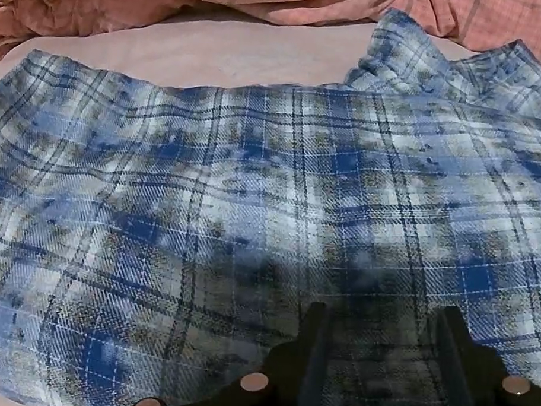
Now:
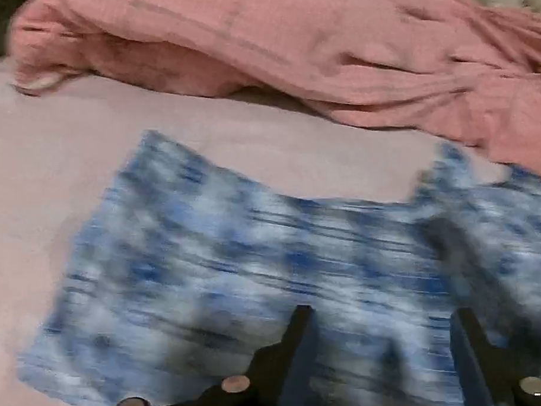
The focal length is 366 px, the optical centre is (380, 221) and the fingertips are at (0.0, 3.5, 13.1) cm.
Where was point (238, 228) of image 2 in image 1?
[104, 128]
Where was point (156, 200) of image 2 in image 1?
[21, 113]
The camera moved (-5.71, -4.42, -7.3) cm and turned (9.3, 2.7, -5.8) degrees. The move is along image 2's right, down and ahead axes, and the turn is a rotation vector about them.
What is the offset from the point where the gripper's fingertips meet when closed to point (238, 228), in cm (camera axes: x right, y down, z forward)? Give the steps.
Match in image 1: (104, 128)
Lens distortion: too large to triangulate
Depth by eye ≈ 22.1 cm
Right of the camera ≈ -9.0 cm
Down from the camera ≈ 0.5 cm
From the fingertips = (right, down, depth) - fingertips = (-9.0, 0.5, 22.1) - (0.0, 3.5, 13.1) = (-9.0, -3.0, 9.0) cm
Between the fingers? no
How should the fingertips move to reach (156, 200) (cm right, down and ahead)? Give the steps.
Match in image 1: (21, 113)
Lens distortion: too large to triangulate
Depth by eye ≈ 19.3 cm
Right of the camera ≈ -13.7 cm
Down from the camera ≈ -1.3 cm
From the fingertips = (right, down, depth) - fingertips = (-13.7, -1.3, 19.3) - (0.0, 3.5, 13.1) = (-13.7, -4.8, 6.2) cm
Between the fingers? no
